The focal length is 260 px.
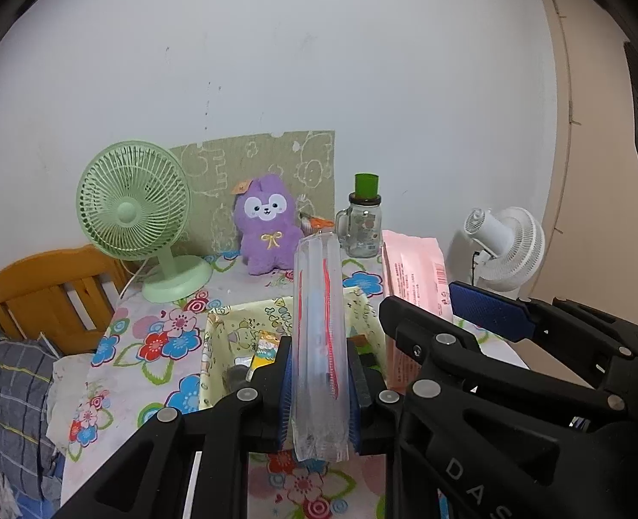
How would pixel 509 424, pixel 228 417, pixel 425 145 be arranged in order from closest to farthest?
1. pixel 509 424
2. pixel 228 417
3. pixel 425 145

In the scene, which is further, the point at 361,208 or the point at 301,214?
the point at 301,214

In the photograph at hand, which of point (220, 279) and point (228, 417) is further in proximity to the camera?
point (220, 279)

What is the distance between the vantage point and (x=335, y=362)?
0.09 metres

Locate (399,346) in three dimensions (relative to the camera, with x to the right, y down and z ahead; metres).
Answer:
(0.032, 0.034, 0.097)

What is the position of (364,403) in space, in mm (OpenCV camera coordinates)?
(13, 41, 67)

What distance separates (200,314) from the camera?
1.430 ft

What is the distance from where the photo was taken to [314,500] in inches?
7.03

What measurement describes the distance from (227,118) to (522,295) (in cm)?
147.9

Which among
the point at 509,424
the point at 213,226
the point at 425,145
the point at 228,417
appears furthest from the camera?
the point at 425,145

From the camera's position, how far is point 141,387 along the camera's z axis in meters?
0.29

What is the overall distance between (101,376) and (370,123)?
0.79m

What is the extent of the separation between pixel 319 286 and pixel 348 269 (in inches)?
17.87

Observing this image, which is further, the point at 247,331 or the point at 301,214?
the point at 301,214

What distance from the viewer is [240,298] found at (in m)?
0.48

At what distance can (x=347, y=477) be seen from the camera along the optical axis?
0.661ft

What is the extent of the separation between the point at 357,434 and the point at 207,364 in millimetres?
211

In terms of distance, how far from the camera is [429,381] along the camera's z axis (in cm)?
5.7

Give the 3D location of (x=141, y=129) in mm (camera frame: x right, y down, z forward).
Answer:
(-403, -308, 450)

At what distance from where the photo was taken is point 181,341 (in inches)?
14.81

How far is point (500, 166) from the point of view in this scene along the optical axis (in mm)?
766

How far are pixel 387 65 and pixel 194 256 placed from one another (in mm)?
690

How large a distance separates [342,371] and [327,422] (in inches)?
0.74
